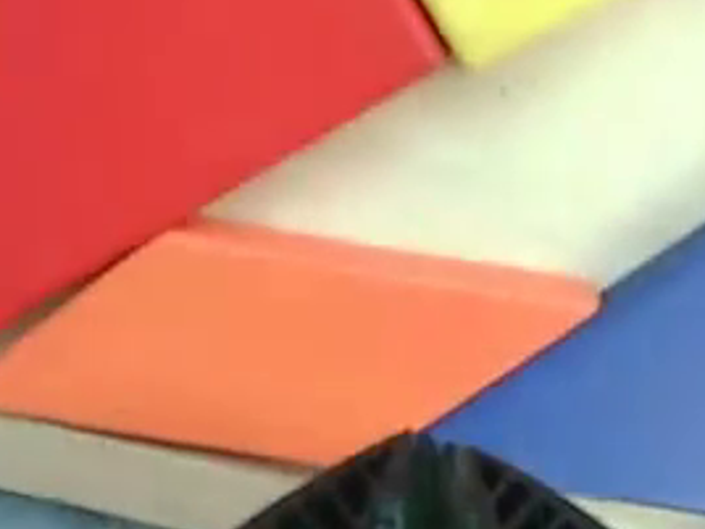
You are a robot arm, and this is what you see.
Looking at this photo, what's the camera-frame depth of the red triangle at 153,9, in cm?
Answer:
12.5
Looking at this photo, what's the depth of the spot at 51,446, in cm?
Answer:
14.7
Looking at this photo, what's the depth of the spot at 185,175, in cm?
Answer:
13.0
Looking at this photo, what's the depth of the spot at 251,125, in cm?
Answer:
12.7
